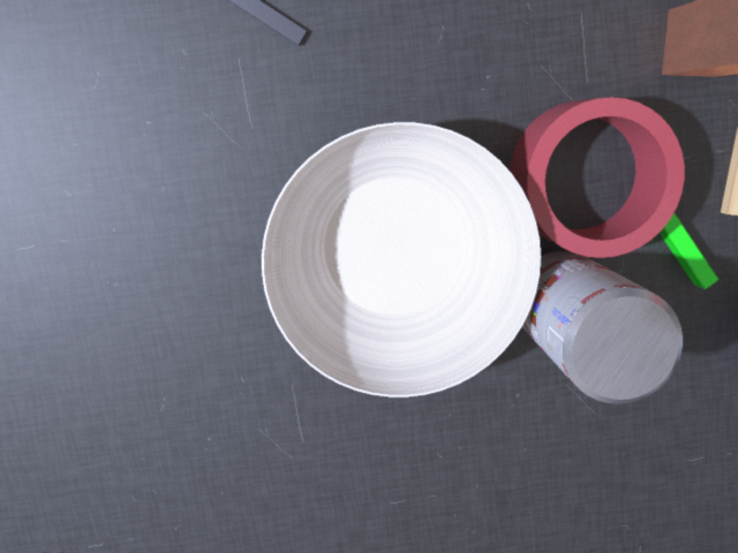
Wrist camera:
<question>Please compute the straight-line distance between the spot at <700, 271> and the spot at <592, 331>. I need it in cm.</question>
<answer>15.3</answer>
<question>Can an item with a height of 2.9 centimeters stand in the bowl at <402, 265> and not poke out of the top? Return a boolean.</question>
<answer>true</answer>
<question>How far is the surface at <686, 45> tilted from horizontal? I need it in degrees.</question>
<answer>90</answer>
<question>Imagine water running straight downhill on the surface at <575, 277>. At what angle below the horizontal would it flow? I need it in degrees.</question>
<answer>90</answer>
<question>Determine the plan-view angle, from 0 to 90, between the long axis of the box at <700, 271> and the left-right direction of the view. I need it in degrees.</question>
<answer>53</answer>
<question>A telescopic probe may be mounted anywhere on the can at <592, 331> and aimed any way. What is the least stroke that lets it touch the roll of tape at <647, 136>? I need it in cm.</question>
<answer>0.4</answer>
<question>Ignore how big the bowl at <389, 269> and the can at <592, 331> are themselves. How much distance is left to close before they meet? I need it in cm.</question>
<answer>0.5</answer>
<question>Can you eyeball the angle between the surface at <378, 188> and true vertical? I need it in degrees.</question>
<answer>90</answer>
